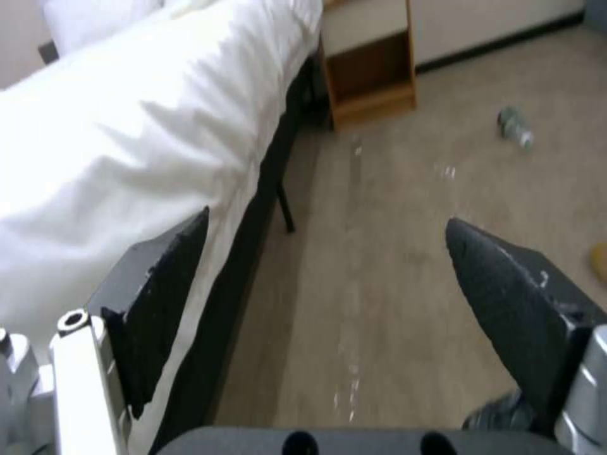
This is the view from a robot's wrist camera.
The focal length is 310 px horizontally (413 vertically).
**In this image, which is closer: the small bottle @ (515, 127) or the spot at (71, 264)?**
The spot at (71, 264) is in front.

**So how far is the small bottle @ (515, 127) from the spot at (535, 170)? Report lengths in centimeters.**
I get 17.9 centimeters.

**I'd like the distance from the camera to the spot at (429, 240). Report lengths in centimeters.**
Estimated at 87.8 centimeters.

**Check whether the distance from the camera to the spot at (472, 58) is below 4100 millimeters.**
Yep.

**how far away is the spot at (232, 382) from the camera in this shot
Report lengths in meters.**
The camera is 0.775 meters from the spot at (232, 382).

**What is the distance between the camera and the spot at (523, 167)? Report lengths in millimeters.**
955 millimeters or so.

